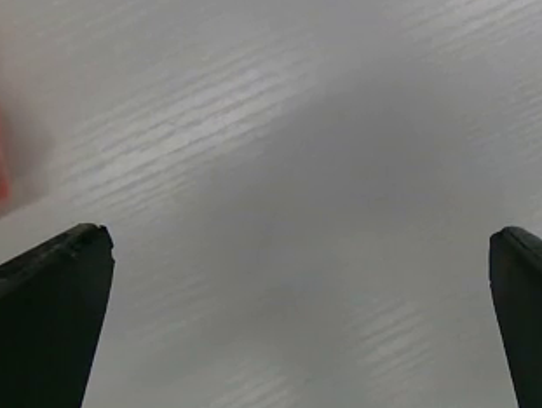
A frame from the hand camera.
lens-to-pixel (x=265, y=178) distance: 0.247 m
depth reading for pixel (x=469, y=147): 0.243 m
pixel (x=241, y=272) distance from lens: 0.251 m
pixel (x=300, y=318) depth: 0.252 m
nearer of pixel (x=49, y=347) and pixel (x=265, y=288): pixel (x=49, y=347)
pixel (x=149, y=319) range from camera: 0.254 m
